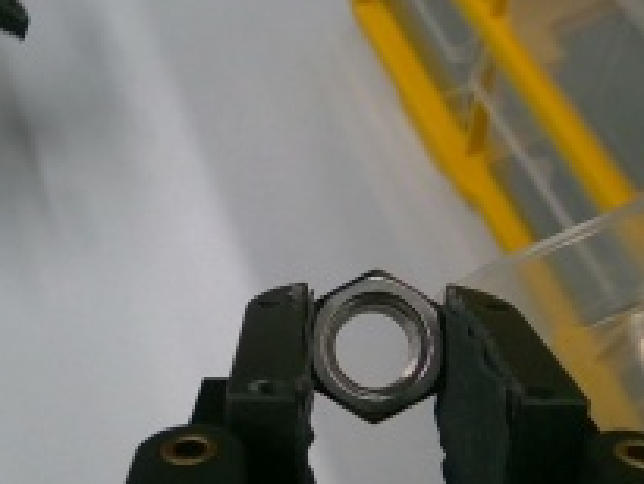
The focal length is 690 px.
Can you tell how far the spot at (142, 102) is from the camera? (in cm) Number only. -> 43.4
delta depth the spot at (318, 422) vs the spot at (353, 394)? (in cm) Number only. -> 23.7
Quick one: depth of the spot at (23, 435)? (in cm) Number only. -> 34.3
